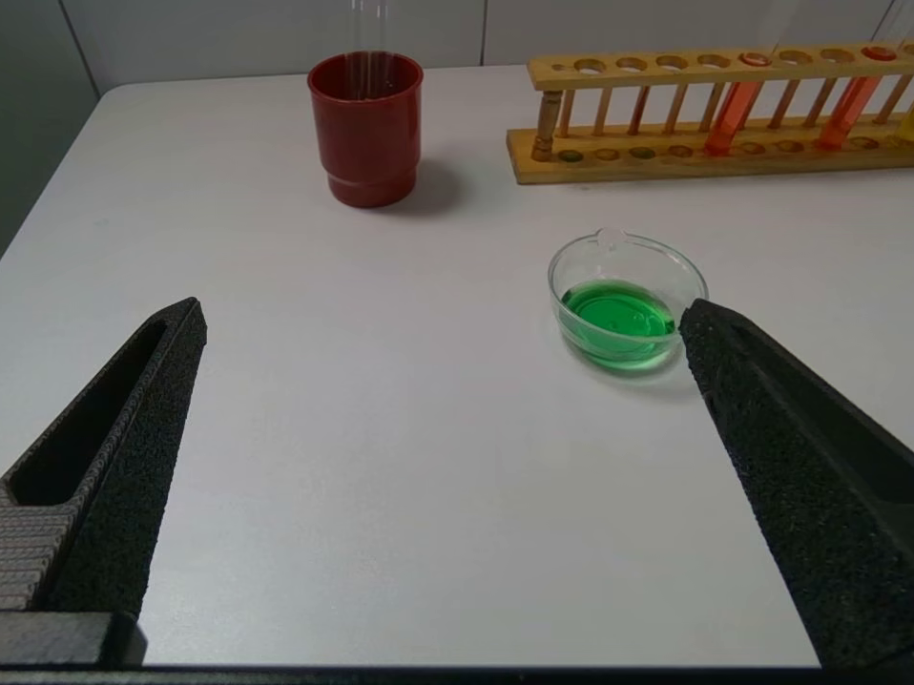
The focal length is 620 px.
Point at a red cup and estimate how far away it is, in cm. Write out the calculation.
Position in the image: (366, 128)
Edges: (364, 51), (364, 207)
Span in the image = 207 - 51 = 156 px
True span ≈ 11.6 cm
Distance from the camera = focal length · true span / span in the image = 620 · 11.6 / 156 = 46.1 cm
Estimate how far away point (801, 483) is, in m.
0.09
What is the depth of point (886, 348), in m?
0.36
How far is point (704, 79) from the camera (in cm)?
42.6
